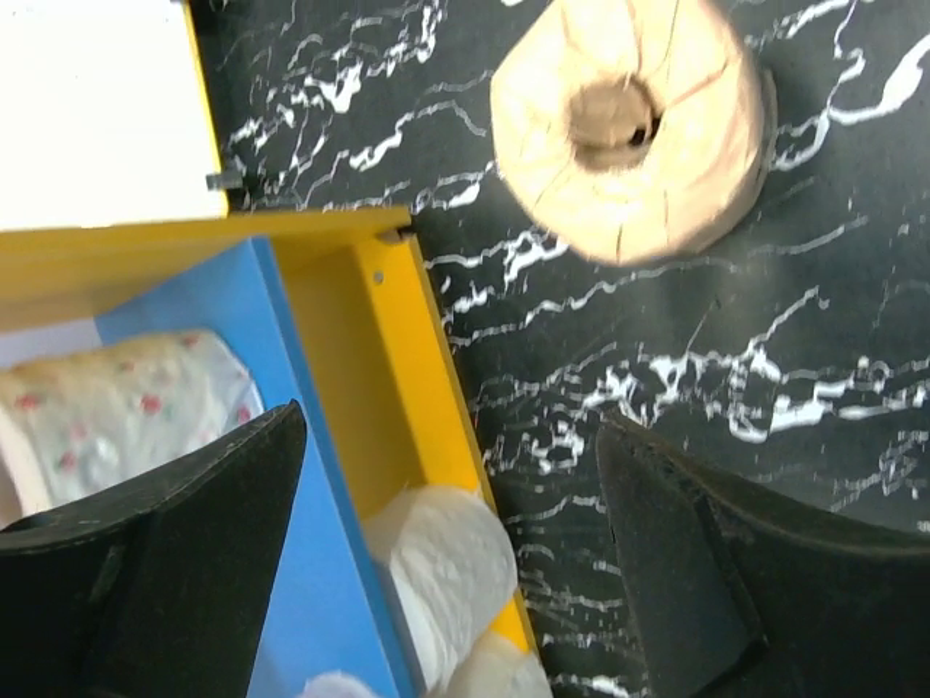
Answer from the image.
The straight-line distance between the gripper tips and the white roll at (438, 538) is 25.0 centimeters.
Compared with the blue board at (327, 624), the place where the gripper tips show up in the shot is higher.
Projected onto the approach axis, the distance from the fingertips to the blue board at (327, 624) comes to 1.3 centimeters.
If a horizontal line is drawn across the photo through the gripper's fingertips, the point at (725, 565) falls below it.
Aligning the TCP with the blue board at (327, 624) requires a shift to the left.
